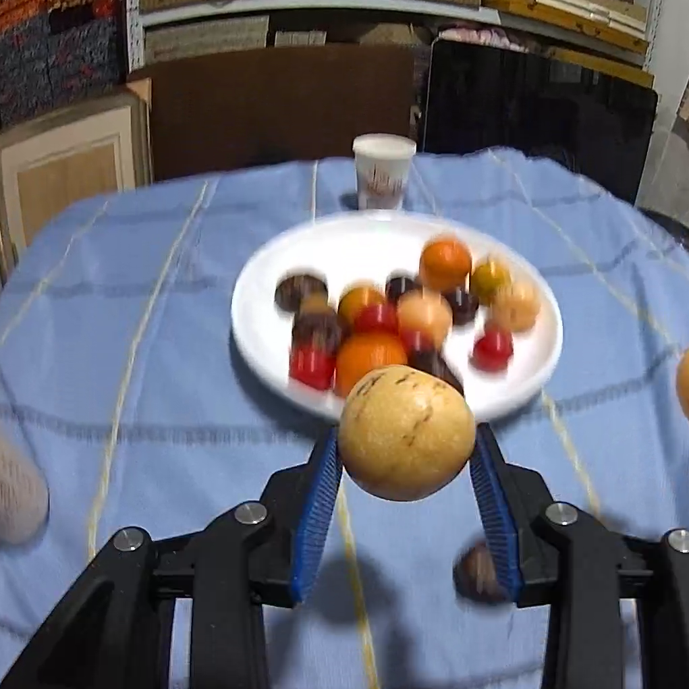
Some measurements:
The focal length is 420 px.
Operator: Suppose a depth sensor's output is colored so far things are bright and near things are dark. Which of the paper cup or the dark fruit at (475,572) shows up darker?
a. the dark fruit b. the paper cup
Robot: a. the dark fruit
Operator: To stretch a string straight from the camera to one object, which needs the shorter string, the paper cup or the yellow speckled fruit at (407,432)?
a. the paper cup b. the yellow speckled fruit
Robot: b. the yellow speckled fruit
